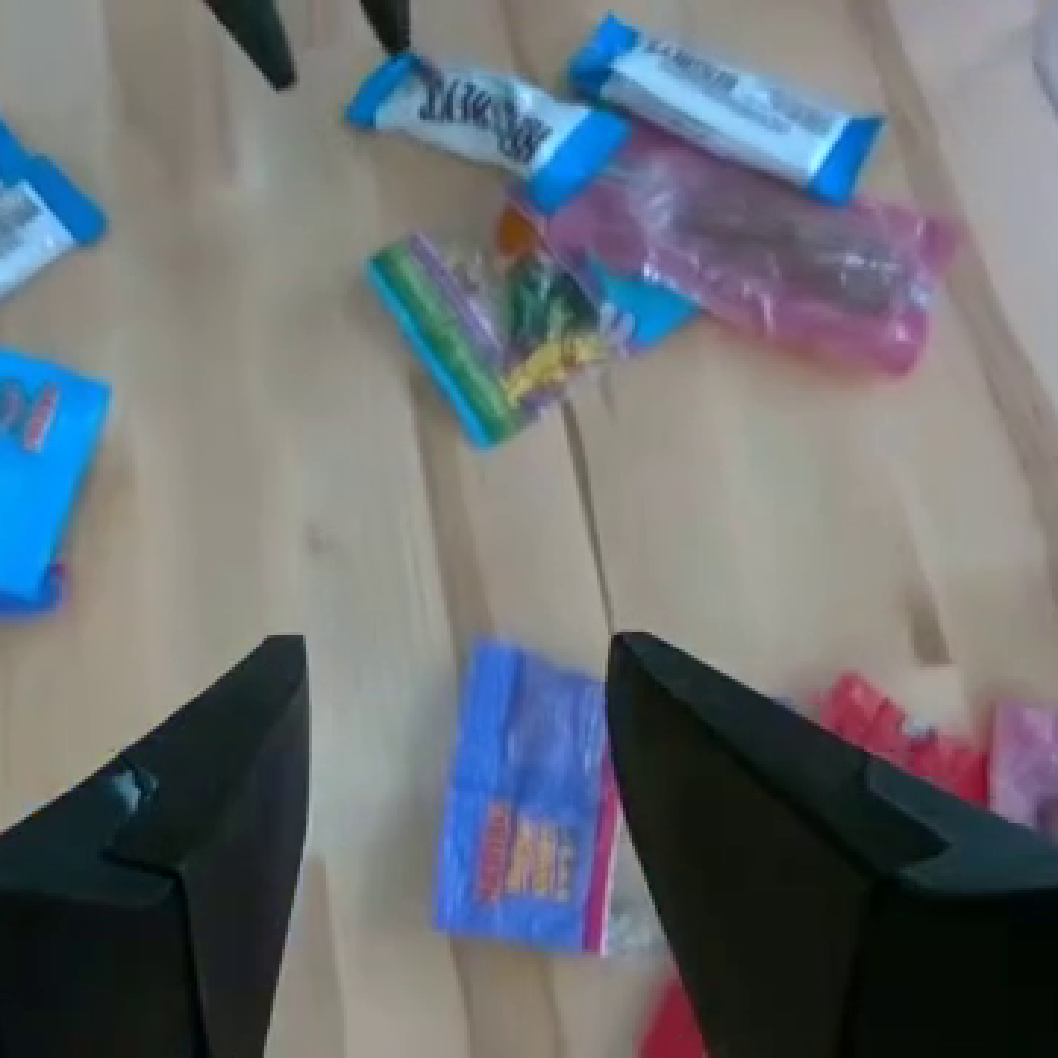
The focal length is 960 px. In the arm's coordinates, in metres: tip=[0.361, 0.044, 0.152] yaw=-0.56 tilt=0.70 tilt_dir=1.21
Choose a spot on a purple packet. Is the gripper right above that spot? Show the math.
Purple packet: pixel (530, 794)
Going straight down, the gripper lands at: (530, 777)
Gap right in the image ≈ -0.001 m
Gap up in the image ≈ -0.004 m
Image right, in the arm's axes = (cos(yaw), sin(yaw)) = (cos(-0.56), sin(-0.56)) = (0.847, -0.531)
Image up, in the arm's axes = (-sin(yaw), cos(yaw)) = (0.531, 0.847)
Move = gap right × image right + gap up × image up = -0.001 × (0.847, -0.531) + (-0.004) × (0.531, 0.847) = (-0.003, -0.003) m
Target = tip + move = (0.361, 0.044) + (-0.003, -0.003) = (0.358, 0.041) m
Distance to move = √((-0.003)² + (-0.003)²) = 0.004 m
Lined up (within 0.02 m)? 0.004 < 0.02, so yes
